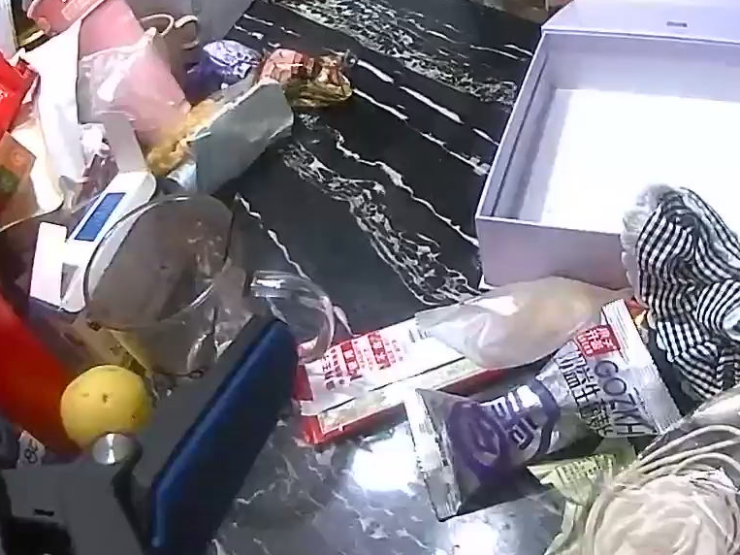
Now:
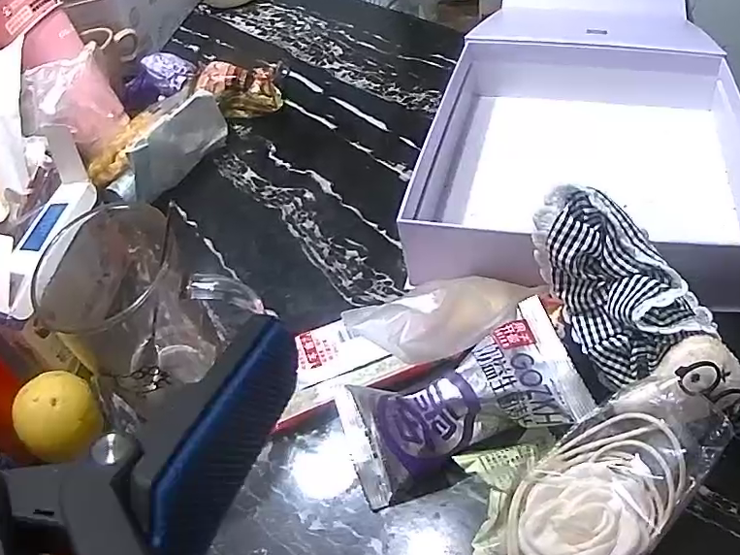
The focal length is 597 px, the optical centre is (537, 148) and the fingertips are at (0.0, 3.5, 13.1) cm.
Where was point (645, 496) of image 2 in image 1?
[725, 511]
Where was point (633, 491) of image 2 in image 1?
[714, 506]
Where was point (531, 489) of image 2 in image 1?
[610, 503]
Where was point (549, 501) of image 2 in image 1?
[627, 516]
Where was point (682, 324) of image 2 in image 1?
out of view
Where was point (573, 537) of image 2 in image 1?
[650, 553]
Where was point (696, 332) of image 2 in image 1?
out of view
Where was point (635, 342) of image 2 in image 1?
[723, 351]
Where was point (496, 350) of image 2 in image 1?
[579, 357]
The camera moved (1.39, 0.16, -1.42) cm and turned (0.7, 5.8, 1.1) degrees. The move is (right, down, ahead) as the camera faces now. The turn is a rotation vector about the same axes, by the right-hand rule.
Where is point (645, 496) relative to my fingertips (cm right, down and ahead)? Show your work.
Same point in image 1: (725, 511)
Lens distortion: too large to triangulate
Depth by eye ≈ 23.0 cm
Right of the camera ≈ 4.8 cm
Down from the camera ≈ 15.5 cm
Offset = (right, down, depth) - fingertips = (4.8, 15.5, 23.0) - (0.0, 3.5, 13.1) = (4.8, 12.0, 9.9) cm
Is that point where the fingertips would close? no
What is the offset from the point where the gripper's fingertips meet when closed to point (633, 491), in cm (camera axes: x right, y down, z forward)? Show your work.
Same point in image 1: (714, 506)
Lens distortion: too large to triangulate
Depth by eye ≈ 23.2 cm
Right of the camera ≈ 4.3 cm
Down from the camera ≈ 15.3 cm
Offset = (right, down, depth) - fingertips = (4.3, 15.3, 23.2) - (0.0, 3.5, 13.1) = (4.3, 11.8, 10.1) cm
Is that point where the fingertips would close? no
